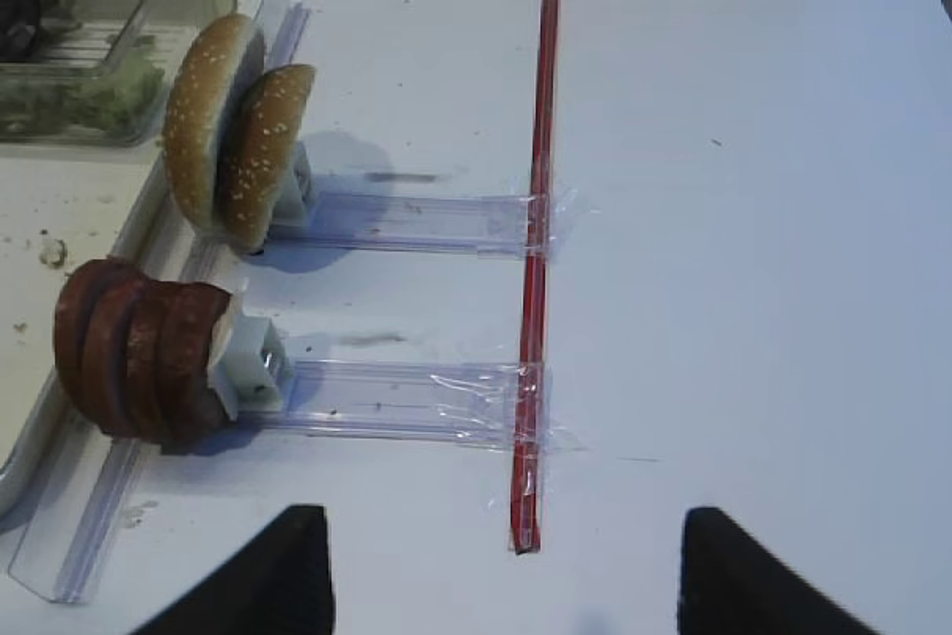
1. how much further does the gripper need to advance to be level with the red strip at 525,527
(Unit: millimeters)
156 millimeters.
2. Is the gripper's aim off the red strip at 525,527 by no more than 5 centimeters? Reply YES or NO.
NO.
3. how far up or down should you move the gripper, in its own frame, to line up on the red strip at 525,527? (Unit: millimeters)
100 millimeters down.
